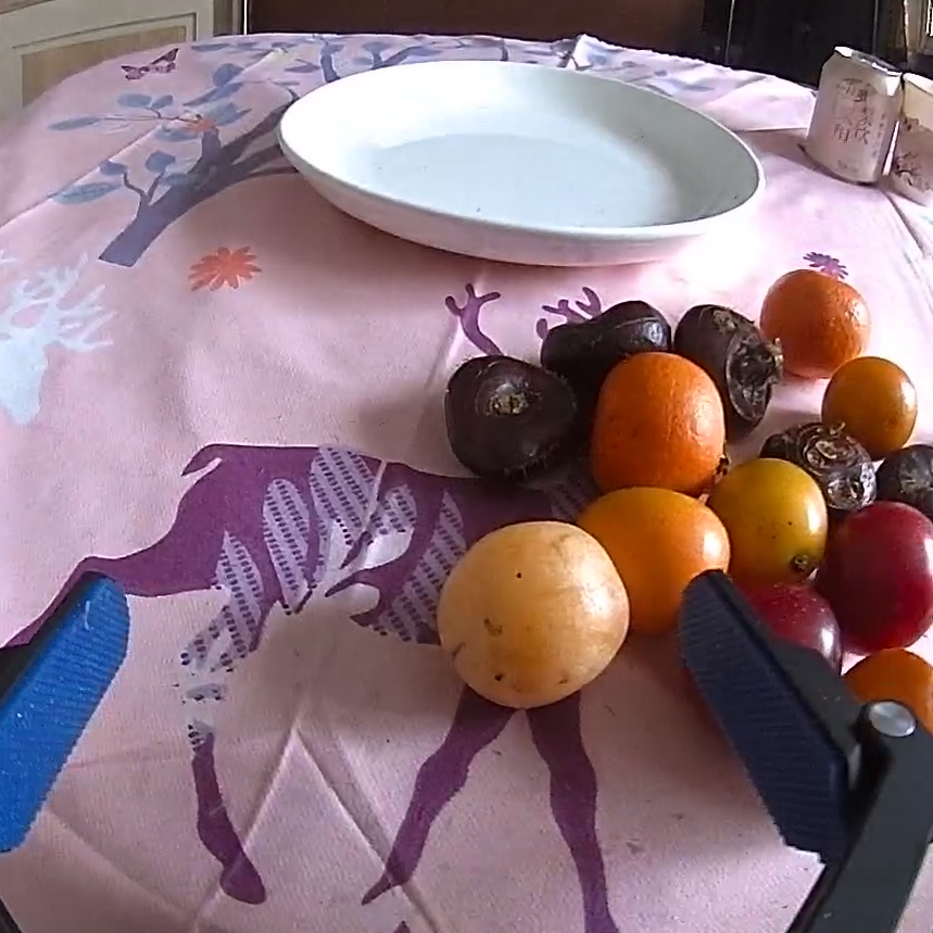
The span of the pale yellow fruit at (x=533, y=606) from edge to edge is 0.040 metres.
As for the pale yellow fruit at (x=533, y=606) and the orange at (x=660, y=410), the farther away is the orange.
